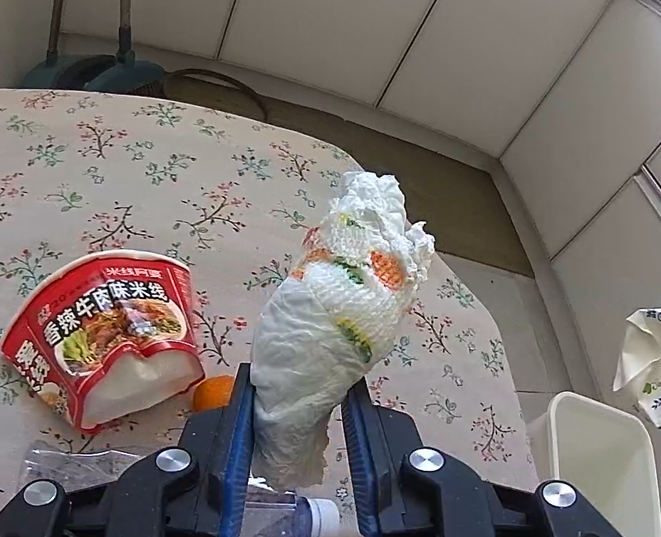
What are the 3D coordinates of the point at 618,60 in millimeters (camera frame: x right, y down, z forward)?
(675, -477, 772)

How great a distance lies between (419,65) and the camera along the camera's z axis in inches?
37.49

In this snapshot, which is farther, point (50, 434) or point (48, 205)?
point (48, 205)

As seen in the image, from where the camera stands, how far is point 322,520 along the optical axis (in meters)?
0.218

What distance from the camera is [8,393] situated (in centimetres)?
21.4

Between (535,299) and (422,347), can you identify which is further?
(535,299)

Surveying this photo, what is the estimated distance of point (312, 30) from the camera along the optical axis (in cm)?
87.1

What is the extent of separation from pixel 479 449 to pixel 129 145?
413mm

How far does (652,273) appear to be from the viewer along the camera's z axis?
66.8 centimetres

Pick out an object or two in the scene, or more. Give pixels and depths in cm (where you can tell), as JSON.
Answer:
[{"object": "clear wrapper", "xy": [75, 464]}, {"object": "crumpled paper towel", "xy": [339, 325], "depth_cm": 10.0}, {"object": "clear plastic bottle", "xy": [296, 525]}, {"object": "bin", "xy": [606, 475], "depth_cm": 46.7}, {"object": "red noodle bowl", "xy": [104, 332], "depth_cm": 22.3}]

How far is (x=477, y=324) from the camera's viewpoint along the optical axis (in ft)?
1.418

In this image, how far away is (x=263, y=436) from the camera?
0.101 meters

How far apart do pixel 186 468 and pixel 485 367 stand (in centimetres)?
37.3

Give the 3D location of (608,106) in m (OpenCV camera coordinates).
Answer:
(0.638, -0.365, 0.806)

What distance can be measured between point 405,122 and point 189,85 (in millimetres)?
553

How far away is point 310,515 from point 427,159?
106.0 cm

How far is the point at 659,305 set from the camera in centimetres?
64.1

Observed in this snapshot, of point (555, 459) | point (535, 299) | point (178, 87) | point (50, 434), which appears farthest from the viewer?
point (535, 299)
